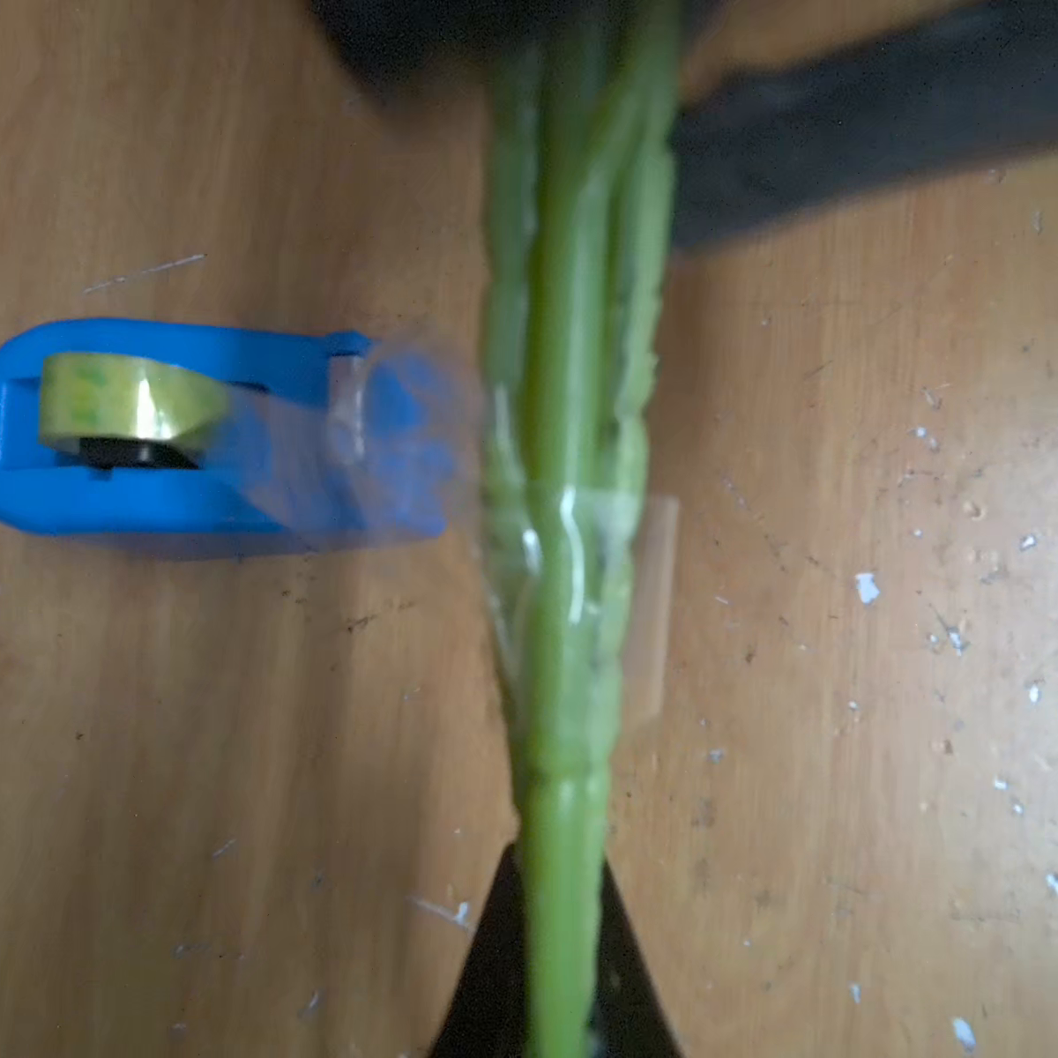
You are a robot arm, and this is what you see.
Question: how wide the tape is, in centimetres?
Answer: about 1.8 cm

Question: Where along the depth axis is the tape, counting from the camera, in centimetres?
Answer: about 13.2 cm

